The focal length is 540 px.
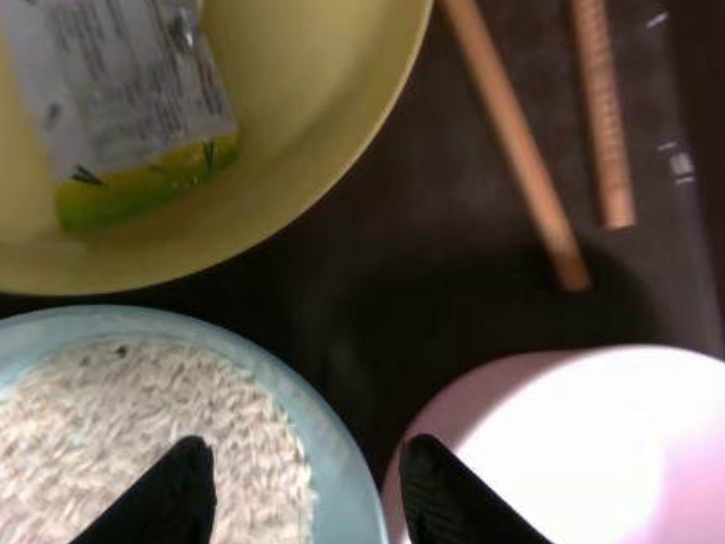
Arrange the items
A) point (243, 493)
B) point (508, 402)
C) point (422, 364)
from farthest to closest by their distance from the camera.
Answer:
point (422, 364) > point (243, 493) > point (508, 402)

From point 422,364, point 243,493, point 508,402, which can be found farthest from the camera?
point 422,364

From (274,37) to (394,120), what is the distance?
4.1 cm

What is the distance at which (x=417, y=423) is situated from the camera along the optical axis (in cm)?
16.0

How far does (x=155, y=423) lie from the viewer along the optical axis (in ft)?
0.46

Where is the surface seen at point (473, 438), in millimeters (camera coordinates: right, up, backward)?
(23, -36, -118)

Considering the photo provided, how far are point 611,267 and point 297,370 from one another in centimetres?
10.5

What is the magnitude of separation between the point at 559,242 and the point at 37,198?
15.0cm

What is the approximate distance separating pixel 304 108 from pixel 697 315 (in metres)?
0.15

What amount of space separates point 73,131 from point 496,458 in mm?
147

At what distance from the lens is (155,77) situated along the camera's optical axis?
0.406 feet

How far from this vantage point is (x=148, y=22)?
12.0cm

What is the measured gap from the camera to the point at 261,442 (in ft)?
0.48

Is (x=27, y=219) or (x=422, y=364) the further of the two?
(x=422, y=364)

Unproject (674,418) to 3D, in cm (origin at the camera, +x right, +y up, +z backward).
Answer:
(8.5, -4.1, -15.8)

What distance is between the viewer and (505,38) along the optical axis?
0.17 m

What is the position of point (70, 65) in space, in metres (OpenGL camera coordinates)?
(-0.068, 0.048, -0.118)

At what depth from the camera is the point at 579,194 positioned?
0.575ft

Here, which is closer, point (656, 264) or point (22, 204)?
point (22, 204)

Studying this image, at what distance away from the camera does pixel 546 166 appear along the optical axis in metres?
0.17

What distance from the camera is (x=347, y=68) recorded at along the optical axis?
0.485ft

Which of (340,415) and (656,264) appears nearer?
(340,415)

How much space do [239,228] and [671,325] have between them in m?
0.14
